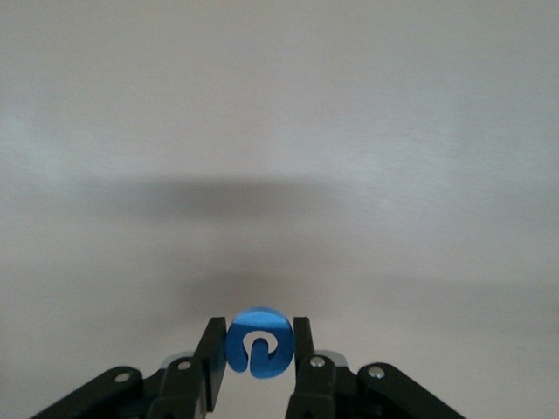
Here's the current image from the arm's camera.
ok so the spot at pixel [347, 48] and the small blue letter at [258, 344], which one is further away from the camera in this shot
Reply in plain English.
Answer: Between the spot at pixel [347, 48] and the small blue letter at [258, 344], the object deeper in the scene is the spot at pixel [347, 48].
